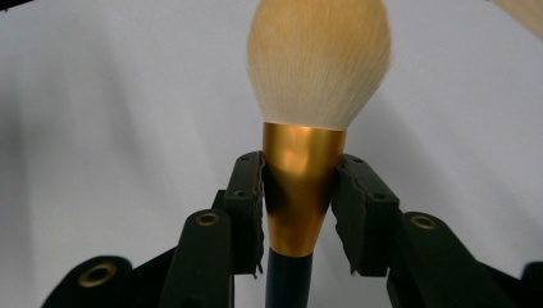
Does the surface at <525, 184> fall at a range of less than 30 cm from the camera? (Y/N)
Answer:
Y
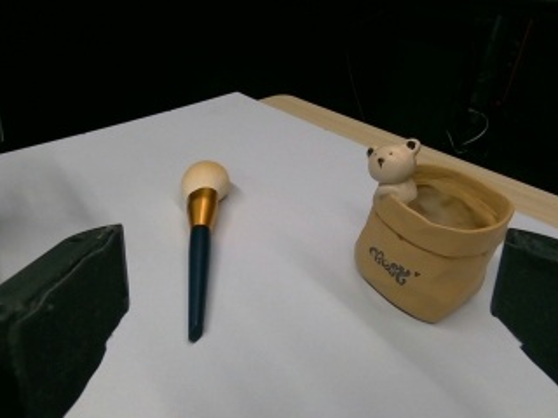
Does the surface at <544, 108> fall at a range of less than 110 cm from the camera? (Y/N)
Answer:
N
